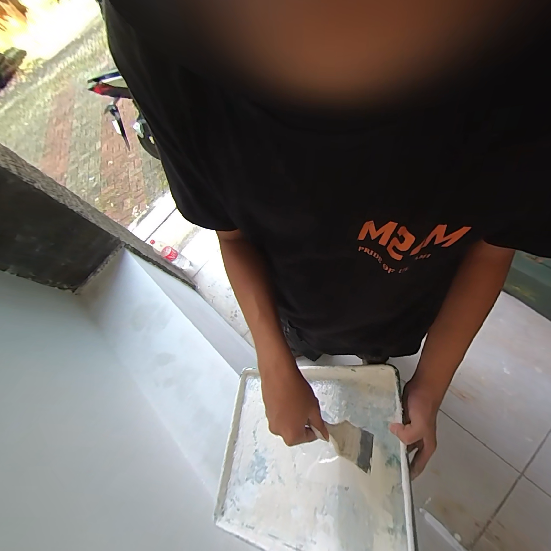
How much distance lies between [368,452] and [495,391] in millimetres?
979

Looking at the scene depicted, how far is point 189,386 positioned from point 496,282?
0.84m

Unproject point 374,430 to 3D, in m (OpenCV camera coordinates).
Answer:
(0.176, 0.273, 0.449)

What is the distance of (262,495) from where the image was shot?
0.46 meters

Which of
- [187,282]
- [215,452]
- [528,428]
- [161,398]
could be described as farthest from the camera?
[187,282]

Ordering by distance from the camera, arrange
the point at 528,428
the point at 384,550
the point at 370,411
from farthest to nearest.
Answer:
1. the point at 528,428
2. the point at 370,411
3. the point at 384,550

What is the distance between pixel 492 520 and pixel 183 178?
1426mm

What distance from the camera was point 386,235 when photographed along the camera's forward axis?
0.22 meters

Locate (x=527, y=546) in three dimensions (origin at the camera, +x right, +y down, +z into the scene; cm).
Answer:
(83.7, 90.1, 84.4)

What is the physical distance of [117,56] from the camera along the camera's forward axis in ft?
0.63

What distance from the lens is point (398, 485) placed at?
1.295 ft

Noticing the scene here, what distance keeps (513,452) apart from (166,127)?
4.764 ft

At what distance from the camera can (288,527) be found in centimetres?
41.6

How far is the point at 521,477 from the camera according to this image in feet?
3.00

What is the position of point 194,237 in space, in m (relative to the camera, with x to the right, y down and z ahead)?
(-0.616, -0.290, 1.929)

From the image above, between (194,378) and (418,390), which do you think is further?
(194,378)

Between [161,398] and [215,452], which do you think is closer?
[215,452]

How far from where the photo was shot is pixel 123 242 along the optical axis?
1222 mm

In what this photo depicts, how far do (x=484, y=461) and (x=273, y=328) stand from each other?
118.8 centimetres

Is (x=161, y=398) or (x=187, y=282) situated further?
(x=187, y=282)

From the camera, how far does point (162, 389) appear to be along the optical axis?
32.84 inches

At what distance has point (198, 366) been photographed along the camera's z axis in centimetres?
87.6

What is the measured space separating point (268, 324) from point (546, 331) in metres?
1.33
